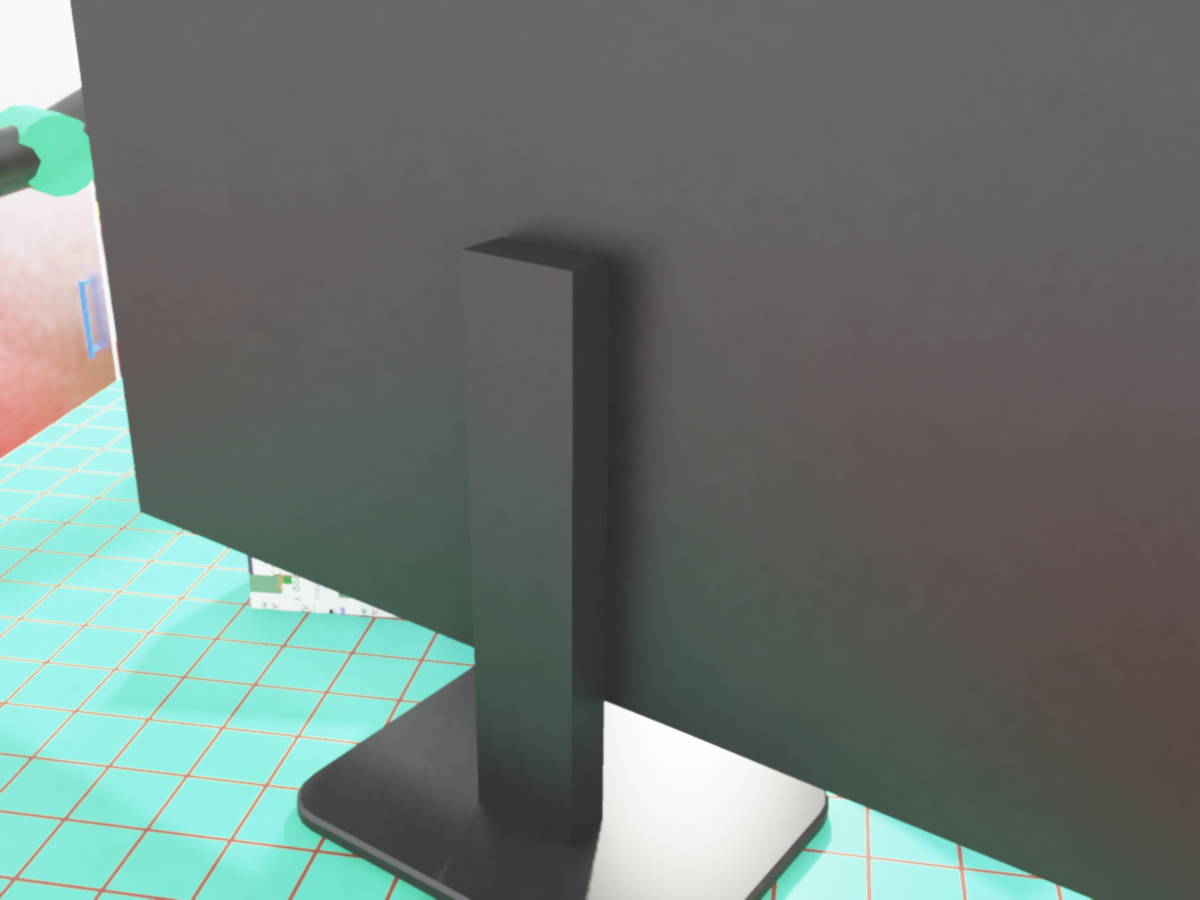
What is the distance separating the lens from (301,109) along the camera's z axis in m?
0.596

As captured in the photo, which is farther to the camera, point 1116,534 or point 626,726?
point 626,726

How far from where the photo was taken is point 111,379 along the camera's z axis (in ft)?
8.268

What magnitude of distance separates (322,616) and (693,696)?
1.060 ft

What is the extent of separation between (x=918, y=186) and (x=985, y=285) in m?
0.039

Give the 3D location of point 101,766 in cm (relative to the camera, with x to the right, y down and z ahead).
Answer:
(-25.3, 16.1, 67.5)

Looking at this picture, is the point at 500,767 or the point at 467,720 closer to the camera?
the point at 500,767

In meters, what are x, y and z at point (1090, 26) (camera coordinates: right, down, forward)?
(0.145, -0.125, 0.394)

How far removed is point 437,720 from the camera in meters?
0.698

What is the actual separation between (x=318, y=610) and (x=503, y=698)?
0.253 m

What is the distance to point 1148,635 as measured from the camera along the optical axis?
443 millimetres

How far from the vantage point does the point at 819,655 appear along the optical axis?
524mm

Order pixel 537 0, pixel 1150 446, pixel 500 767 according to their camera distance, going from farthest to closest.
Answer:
pixel 500 767 > pixel 537 0 > pixel 1150 446

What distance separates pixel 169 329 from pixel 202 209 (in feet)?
0.259

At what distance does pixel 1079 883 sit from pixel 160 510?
20.64 inches

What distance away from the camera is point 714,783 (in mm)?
652

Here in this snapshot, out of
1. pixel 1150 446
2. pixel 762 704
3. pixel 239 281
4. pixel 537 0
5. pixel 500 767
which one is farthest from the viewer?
pixel 239 281

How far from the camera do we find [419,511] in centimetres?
63.5

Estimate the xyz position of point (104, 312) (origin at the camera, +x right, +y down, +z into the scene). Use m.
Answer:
(-0.918, -0.255, 2.469)

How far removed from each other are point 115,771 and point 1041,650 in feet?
1.502

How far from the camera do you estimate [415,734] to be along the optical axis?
68.7 cm

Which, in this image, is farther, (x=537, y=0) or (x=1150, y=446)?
(x=537, y=0)

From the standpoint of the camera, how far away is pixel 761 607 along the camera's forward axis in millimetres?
533
